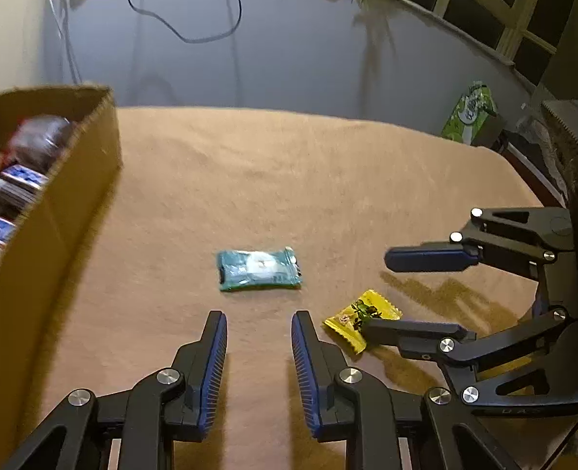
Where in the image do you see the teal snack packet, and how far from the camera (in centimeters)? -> x=258, y=269, 15 cm
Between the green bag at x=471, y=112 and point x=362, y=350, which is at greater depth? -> The green bag at x=471, y=112.
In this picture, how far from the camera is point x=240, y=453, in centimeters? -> Approximately 10 cm.
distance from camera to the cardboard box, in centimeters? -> Approximately 9 cm.
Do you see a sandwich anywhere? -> No.
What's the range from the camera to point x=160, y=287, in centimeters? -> Approximately 14 cm.
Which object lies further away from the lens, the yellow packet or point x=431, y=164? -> Point x=431, y=164.
